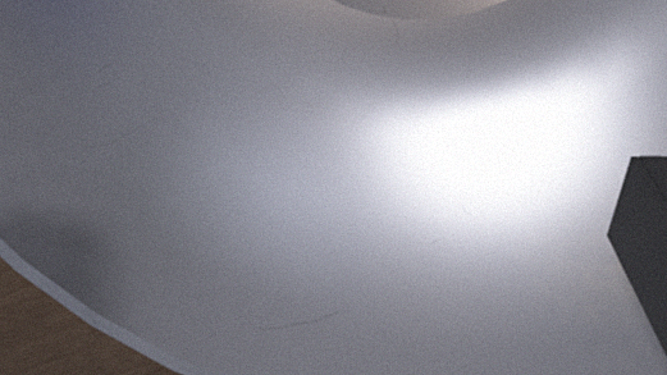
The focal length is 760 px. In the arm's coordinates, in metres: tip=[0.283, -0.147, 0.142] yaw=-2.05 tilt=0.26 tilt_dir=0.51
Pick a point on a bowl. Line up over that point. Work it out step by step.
Bowl: pixel (333, 77)
Going straight down, the gripper lands at: (346, 87)
Error right in the image ~ -0.003 m
Error up in the image ~ 0.002 m
Image right, in the arm's axes = (cos(yaw), sin(yaw)) = (cos(-2.05), sin(-2.05)) = (-0.461, -0.887)
Image up, in the arm's axes = (-sin(yaw), cos(yaw)) = (0.887, -0.461)
Move = error right * image right + error up * image up = -0.003 * (-0.461, -0.887) + 0.002 * (0.887, -0.461) = (0.003, 0.002) m
New position = tip + move = (0.283, -0.147) + (0.003, 0.002) = (0.286, -0.145) m
Length of the move = sqrt(0.003**2 + 0.002**2) = 0.004 m
Already lined up (within 0.02 m)? 0.004 < 0.02, so yes
